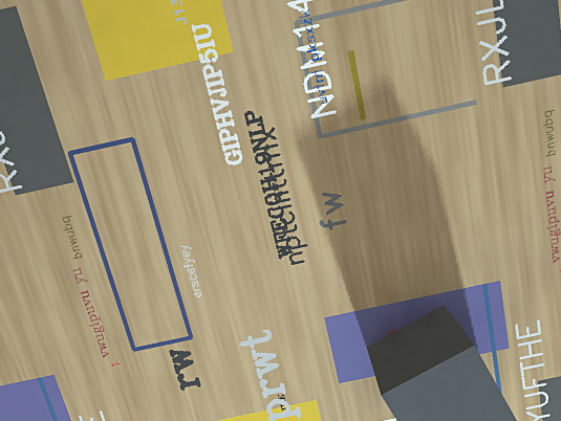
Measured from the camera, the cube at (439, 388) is 17 centimetres away.
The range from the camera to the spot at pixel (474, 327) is 20 centimetres.
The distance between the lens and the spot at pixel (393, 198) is 19 centimetres.
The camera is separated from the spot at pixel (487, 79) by 18 centimetres.
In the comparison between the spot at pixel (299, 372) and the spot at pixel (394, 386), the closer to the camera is the spot at pixel (394, 386).
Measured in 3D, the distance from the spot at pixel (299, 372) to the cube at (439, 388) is 6 centimetres.
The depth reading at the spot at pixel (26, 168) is 19 centimetres.
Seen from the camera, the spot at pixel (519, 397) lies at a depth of 21 centimetres.
